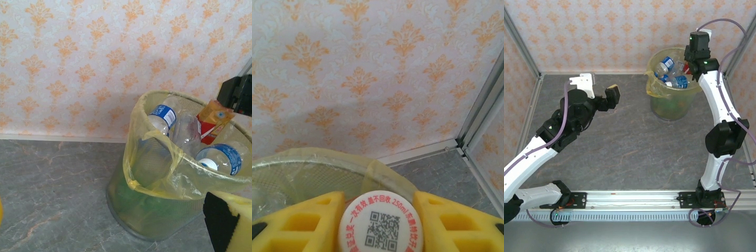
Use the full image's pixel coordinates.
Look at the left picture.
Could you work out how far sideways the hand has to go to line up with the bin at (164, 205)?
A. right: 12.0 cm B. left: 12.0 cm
A. right: 12.0 cm
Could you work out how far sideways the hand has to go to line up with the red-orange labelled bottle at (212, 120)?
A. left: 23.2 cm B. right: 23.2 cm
B. right: 23.2 cm
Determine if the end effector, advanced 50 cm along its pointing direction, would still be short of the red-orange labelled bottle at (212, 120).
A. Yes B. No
B. No
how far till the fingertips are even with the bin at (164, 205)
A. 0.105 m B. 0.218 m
B. 0.218 m
